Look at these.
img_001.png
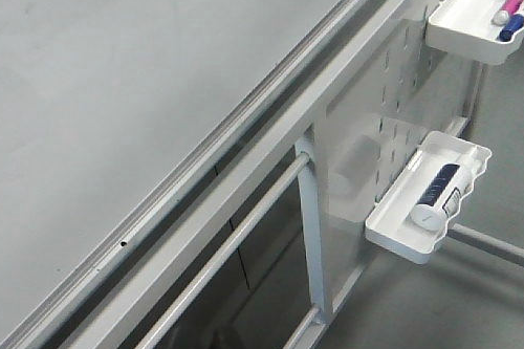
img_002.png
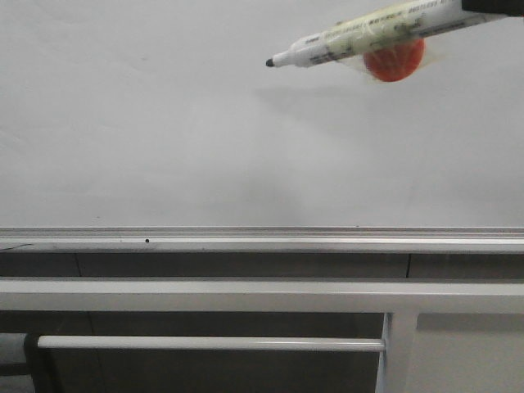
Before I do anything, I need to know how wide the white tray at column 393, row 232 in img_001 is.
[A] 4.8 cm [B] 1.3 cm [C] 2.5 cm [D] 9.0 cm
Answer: D
